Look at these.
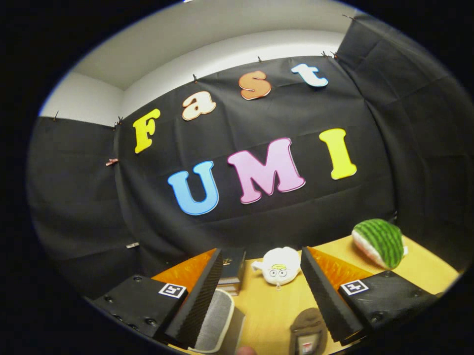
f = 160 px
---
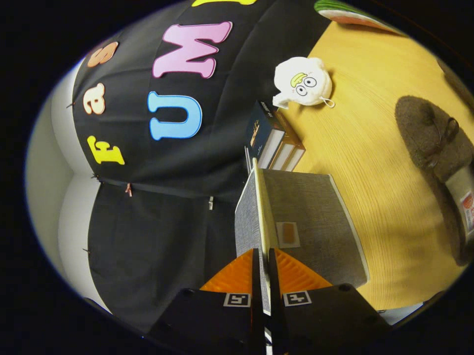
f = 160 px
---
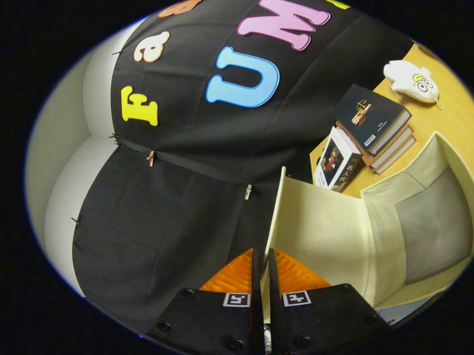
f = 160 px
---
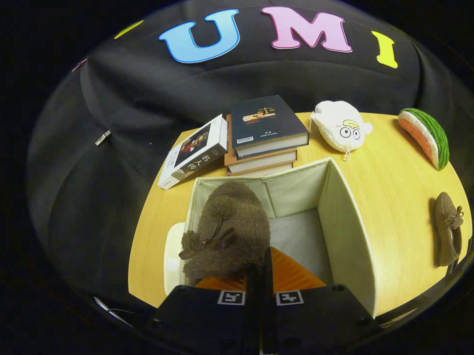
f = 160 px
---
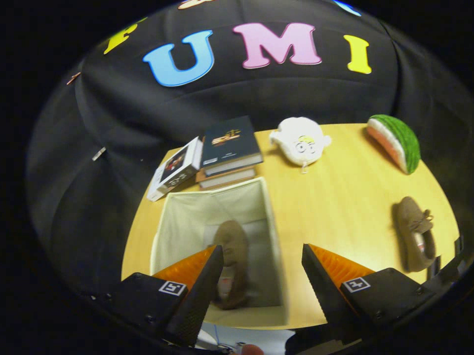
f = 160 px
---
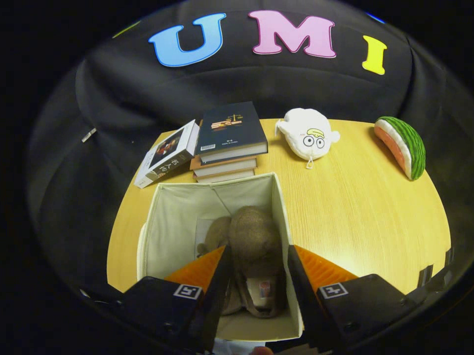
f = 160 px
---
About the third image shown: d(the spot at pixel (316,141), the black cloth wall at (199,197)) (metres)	0.739
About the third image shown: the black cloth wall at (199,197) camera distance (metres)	0.927
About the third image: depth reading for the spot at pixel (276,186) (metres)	1.046
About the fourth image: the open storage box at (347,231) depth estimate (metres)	0.151
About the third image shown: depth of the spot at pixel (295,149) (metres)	0.835
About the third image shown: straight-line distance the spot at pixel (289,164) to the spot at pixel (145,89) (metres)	1.007
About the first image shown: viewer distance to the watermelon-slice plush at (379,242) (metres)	0.300
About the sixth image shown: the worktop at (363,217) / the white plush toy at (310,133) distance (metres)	0.288
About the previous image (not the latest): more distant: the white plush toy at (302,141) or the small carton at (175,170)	small carton
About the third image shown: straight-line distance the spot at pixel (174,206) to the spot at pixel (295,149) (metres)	0.762
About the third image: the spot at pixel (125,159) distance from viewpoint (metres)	0.944
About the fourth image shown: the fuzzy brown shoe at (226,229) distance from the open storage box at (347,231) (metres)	0.145
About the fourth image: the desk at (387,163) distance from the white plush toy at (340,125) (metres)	0.199
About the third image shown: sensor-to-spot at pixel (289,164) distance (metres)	0.924
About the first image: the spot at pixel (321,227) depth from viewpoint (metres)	0.769
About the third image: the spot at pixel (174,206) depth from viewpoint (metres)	0.855
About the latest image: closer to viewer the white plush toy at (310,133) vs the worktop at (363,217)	worktop
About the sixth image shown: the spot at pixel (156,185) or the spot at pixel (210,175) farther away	spot at pixel (156,185)
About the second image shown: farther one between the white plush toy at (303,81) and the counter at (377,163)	white plush toy
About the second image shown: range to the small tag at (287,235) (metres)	0.187
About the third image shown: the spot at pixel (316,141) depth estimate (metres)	0.747
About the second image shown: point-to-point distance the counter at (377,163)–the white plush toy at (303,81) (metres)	0.259
